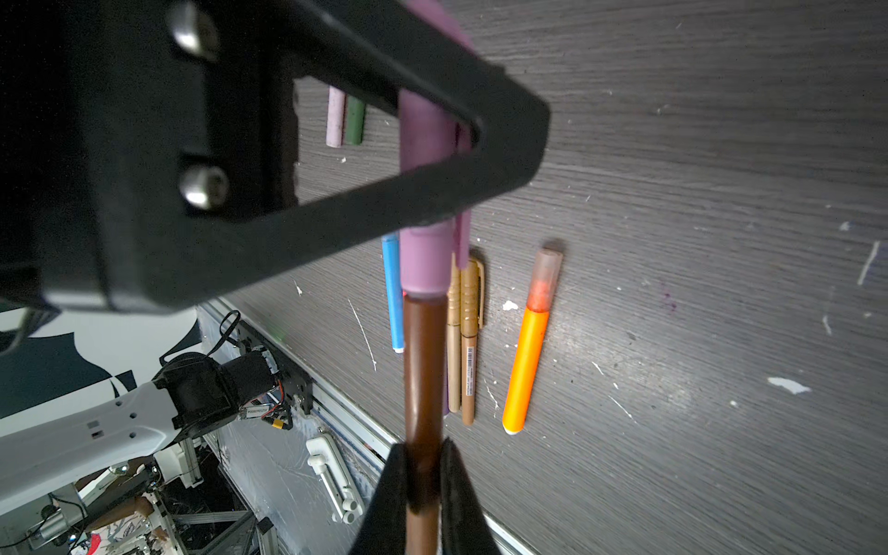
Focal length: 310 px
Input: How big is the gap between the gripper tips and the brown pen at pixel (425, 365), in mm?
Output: approximately 40 millimeters
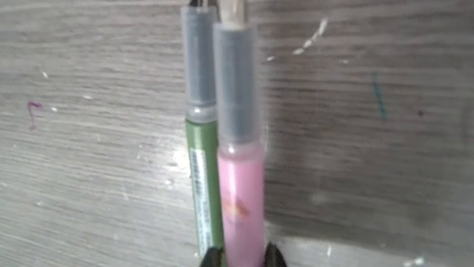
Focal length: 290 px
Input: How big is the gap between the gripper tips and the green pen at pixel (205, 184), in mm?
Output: approximately 27 millimeters
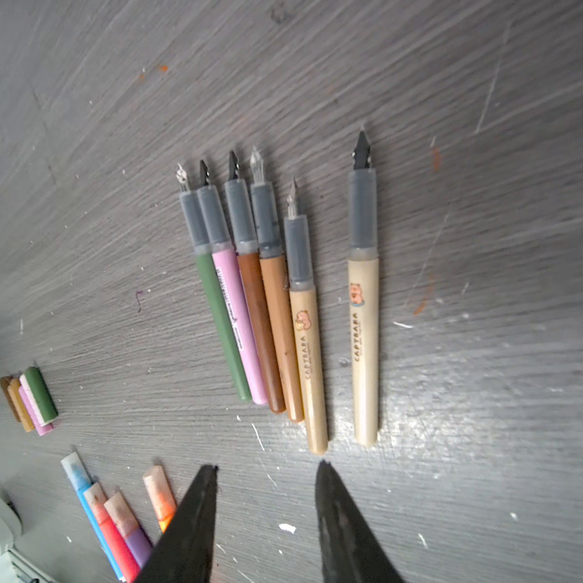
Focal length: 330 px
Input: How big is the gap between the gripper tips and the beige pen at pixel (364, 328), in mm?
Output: approximately 66 millimeters
